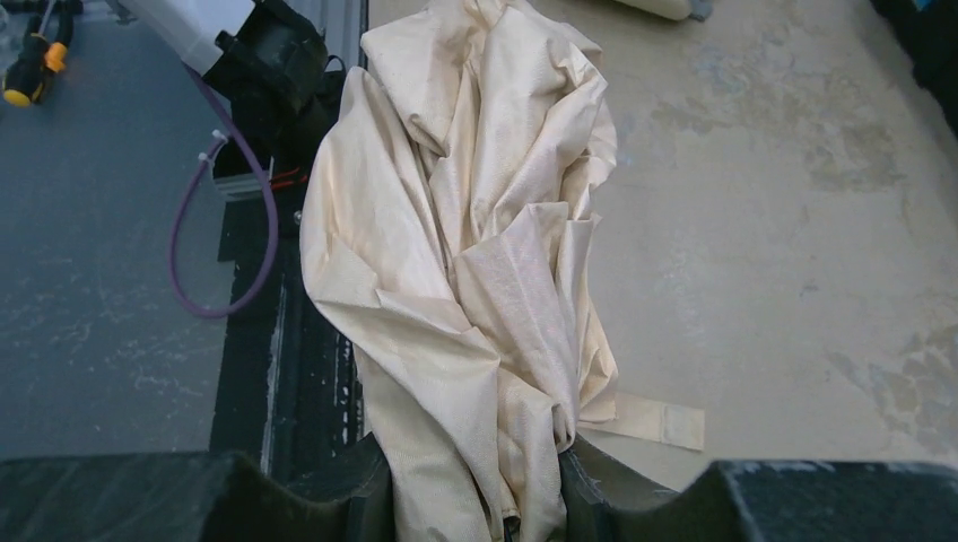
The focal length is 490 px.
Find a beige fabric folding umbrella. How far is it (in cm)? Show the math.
Location: (467, 157)
Opposite edges: (304, 271), (585, 269)
Size in pixels = √((585 − 304)² + (271 − 269)²) = 281 px
True size ≈ 6.9 cm
Depth = focal length × true size / size in pixels = 490 × 6.9 / 281 = 12.0 cm
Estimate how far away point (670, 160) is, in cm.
45.4
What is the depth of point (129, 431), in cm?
39.5
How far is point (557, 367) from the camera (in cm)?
10.8
